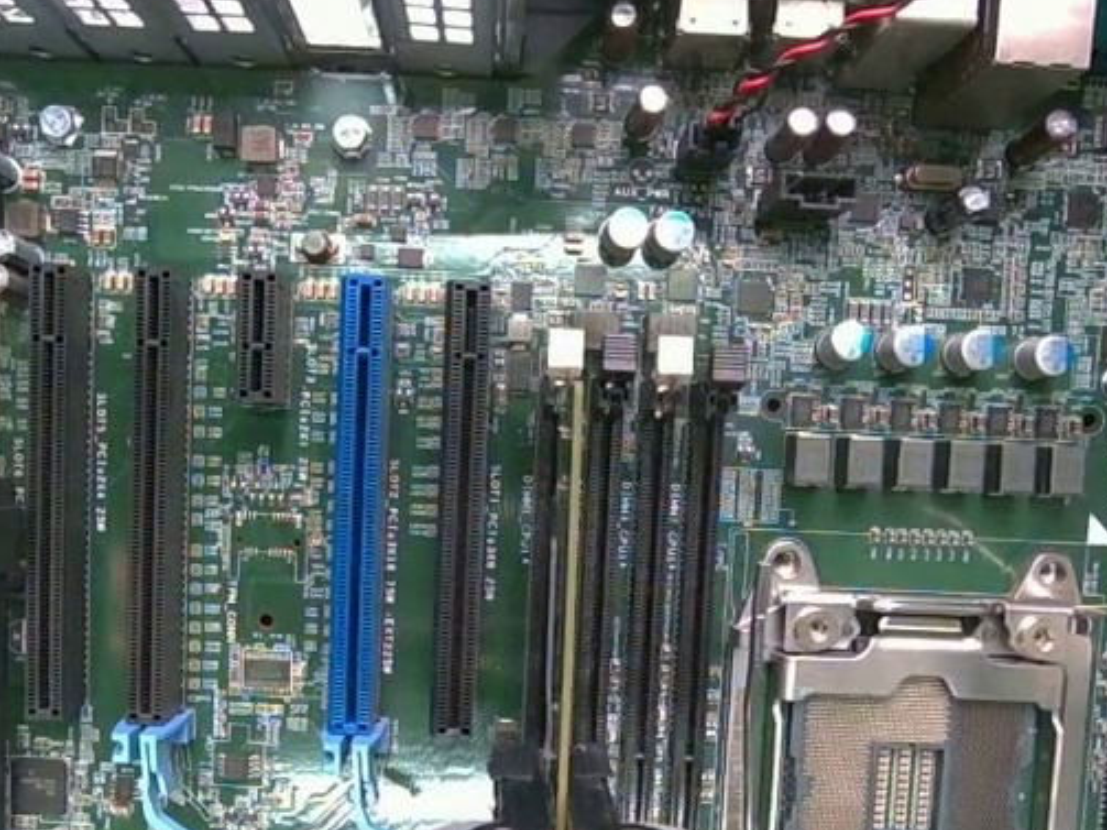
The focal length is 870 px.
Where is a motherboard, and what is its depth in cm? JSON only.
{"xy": [262, 516], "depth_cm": 17.9}
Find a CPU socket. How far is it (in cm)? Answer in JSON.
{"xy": [912, 780], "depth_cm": 18.1}
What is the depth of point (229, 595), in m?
0.180
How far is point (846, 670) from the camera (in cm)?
17.6
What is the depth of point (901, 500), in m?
0.180
